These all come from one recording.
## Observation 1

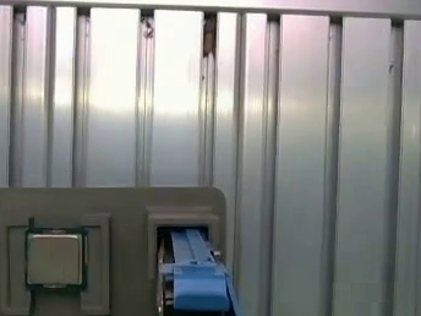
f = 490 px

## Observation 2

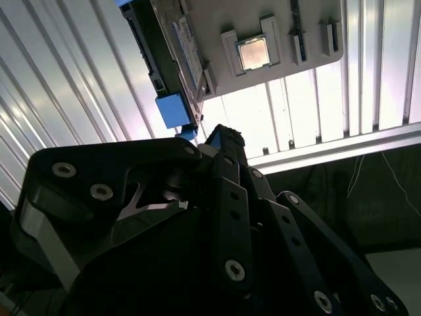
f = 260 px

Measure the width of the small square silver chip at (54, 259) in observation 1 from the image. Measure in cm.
About 3.3cm.
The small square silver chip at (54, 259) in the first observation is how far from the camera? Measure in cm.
It's 28.6cm away.
